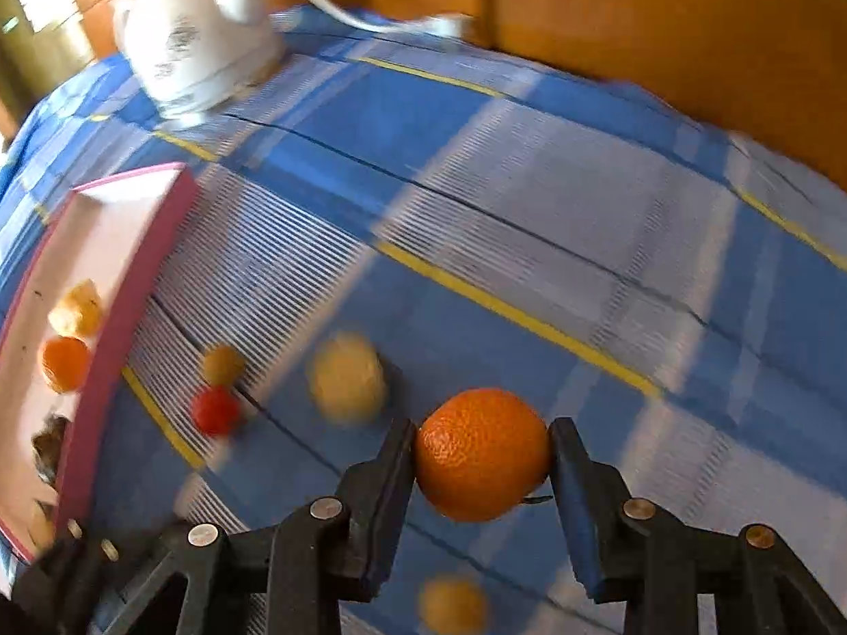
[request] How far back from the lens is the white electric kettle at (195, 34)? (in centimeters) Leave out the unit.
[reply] 23
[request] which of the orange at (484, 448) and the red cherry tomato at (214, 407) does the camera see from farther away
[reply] red cherry tomato
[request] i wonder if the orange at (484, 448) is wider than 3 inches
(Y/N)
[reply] N
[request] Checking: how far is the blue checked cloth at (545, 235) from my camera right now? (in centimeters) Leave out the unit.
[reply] 22
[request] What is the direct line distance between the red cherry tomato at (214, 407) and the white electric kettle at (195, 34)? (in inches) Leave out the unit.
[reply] 12
